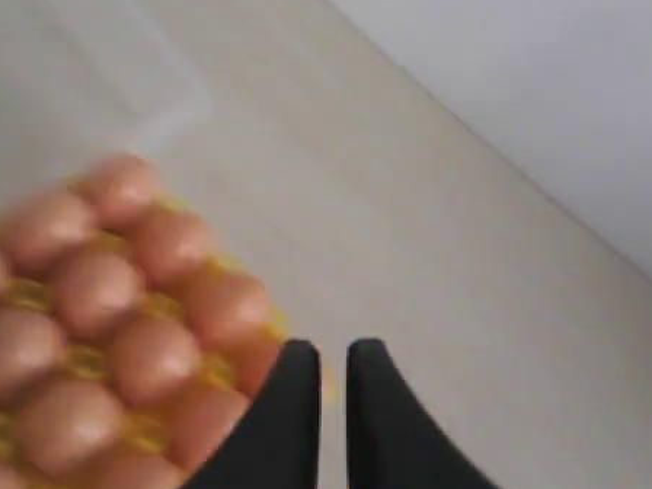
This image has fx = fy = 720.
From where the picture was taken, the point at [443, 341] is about 548 millimeters away.
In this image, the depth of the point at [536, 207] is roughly 676 millimeters.
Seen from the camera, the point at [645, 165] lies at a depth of 618 millimeters.
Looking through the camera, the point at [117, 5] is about 547 millimeters away.
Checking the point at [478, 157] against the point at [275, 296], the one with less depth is the point at [275, 296].
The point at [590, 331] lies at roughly 632 millimeters from the camera.
